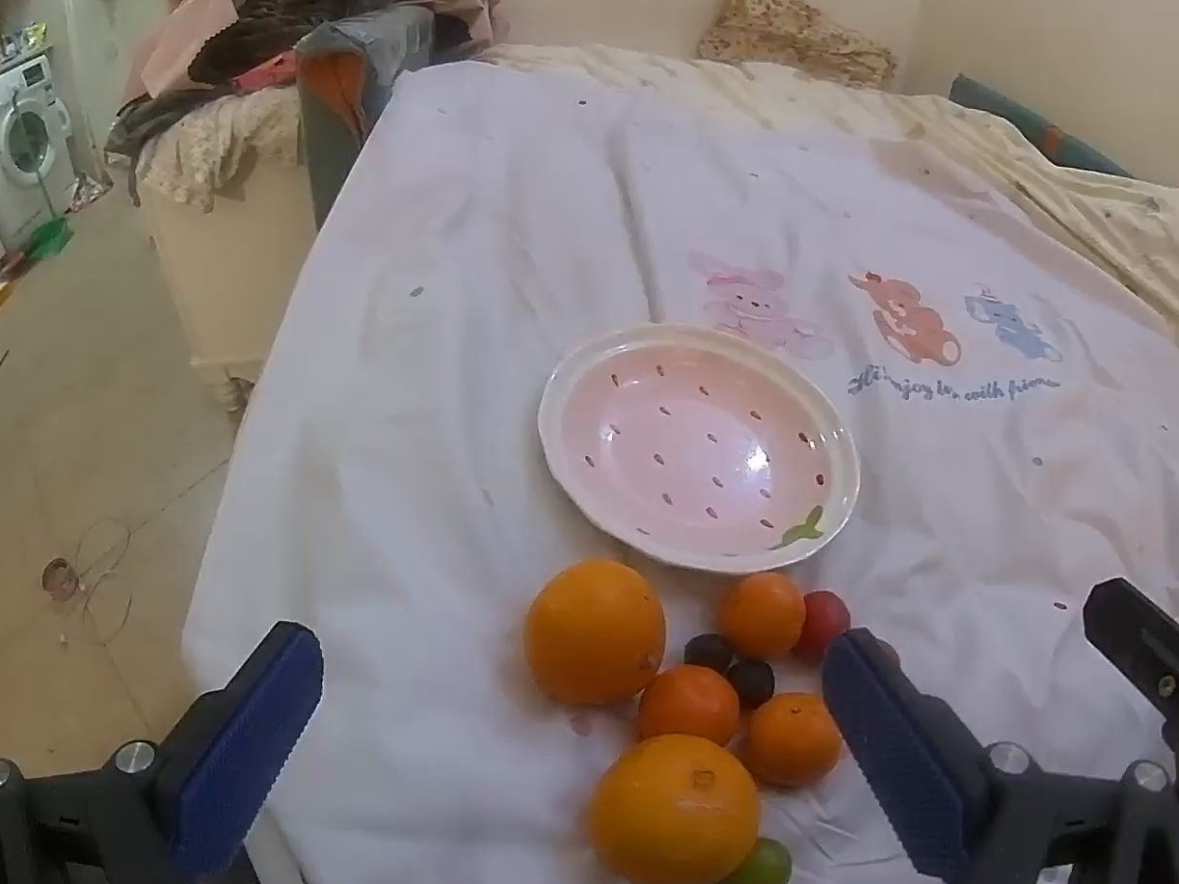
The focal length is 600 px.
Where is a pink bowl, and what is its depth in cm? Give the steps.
Position in the image: (698, 448)
Edges: (553, 373), (843, 524)
Span in the image = sqrt((843 - 553)**2 + (524 - 373)**2) = 327 px
Actual span ~ 19.6 cm
Distance from the camera = focal length * actual span / span in the image = 600 * 19.6 / 327 = 36.0 cm
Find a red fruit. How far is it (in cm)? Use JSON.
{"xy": [826, 618], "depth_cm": 26.7}
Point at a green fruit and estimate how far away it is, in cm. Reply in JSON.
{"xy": [762, 875], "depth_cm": 17.4}
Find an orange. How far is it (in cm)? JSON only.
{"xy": [676, 810], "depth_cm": 17.1}
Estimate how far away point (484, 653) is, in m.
0.247
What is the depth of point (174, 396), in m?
1.039
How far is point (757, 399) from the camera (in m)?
0.397
